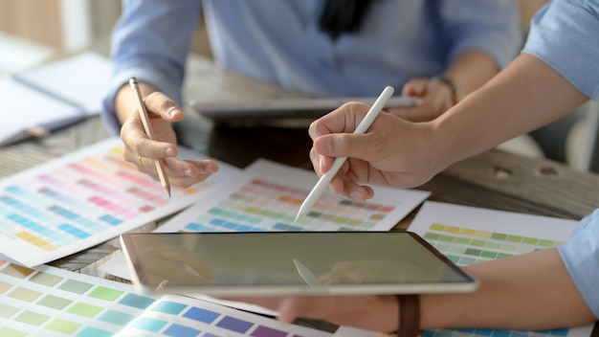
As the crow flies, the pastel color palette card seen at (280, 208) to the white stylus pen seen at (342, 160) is 15.8 cm.
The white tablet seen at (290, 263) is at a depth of 90.5 cm.
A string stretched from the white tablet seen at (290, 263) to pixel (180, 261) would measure 8.9 cm.
